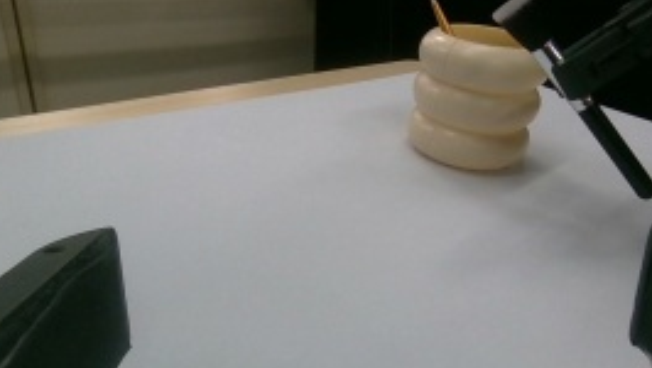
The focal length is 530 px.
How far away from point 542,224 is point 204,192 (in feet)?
0.765

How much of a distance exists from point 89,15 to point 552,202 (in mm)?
1429

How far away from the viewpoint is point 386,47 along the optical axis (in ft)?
5.415

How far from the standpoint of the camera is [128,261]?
0.936ft

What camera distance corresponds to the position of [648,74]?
1002 mm

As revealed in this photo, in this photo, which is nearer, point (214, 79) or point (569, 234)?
point (569, 234)

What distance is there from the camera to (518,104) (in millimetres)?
404

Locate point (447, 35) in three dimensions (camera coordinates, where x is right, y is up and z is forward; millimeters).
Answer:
(93, 113, 410)

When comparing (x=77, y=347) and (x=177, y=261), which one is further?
(x=177, y=261)

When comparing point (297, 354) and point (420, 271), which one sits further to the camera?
point (420, 271)

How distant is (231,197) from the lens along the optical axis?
14.07 inches

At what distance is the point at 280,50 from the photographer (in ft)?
6.286

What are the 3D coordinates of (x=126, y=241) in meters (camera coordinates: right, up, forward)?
(-0.114, -0.033, 0.302)

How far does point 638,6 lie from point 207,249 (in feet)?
0.937

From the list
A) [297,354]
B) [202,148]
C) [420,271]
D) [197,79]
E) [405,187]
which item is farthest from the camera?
[197,79]

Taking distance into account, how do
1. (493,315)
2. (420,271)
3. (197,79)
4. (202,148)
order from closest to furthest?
(493,315) < (420,271) < (202,148) < (197,79)

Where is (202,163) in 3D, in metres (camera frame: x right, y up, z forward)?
(-0.093, 0.015, 0.401)

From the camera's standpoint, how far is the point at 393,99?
58.0 cm

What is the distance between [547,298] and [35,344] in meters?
0.281

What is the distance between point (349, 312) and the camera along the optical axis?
265 mm

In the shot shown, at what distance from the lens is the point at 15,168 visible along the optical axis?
365 millimetres

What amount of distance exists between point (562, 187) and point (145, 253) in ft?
1.043

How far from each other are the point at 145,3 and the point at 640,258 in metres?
1.521
